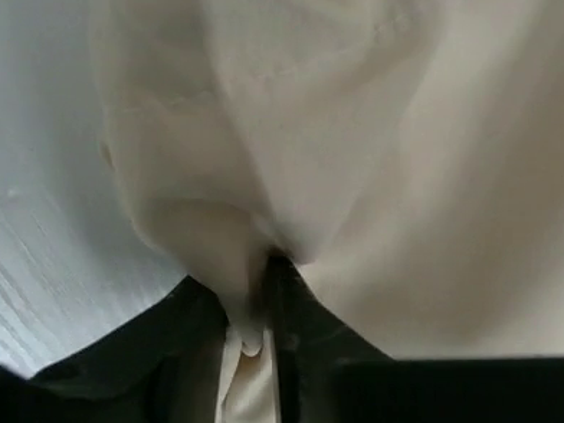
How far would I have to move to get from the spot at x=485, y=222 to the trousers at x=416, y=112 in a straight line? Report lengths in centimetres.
4.6 centimetres.
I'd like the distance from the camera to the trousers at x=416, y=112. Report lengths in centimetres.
15.0 centimetres.
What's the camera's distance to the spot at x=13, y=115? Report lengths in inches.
4.7 inches.
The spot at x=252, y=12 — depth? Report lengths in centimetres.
12.2 centimetres.
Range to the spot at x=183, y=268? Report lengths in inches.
5.8 inches.
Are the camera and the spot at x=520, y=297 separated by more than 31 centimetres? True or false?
False.
